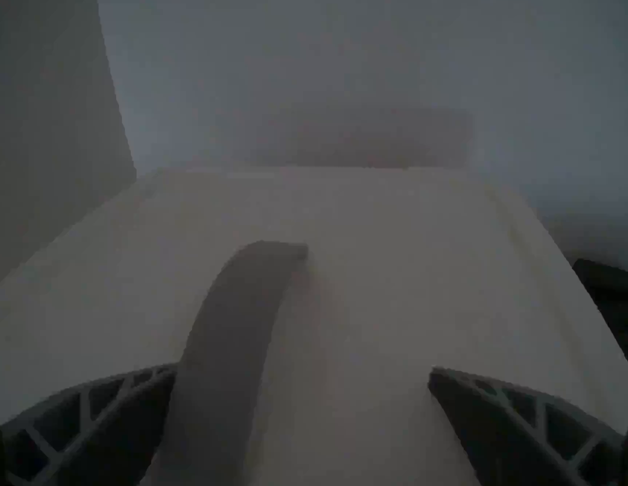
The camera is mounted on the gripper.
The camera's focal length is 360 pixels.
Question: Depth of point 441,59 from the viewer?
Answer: 39.7 cm.

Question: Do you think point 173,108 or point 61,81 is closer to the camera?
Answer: Point 61,81.

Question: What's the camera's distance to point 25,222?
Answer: 36.5 cm.

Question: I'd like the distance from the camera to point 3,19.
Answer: 29.6 cm.

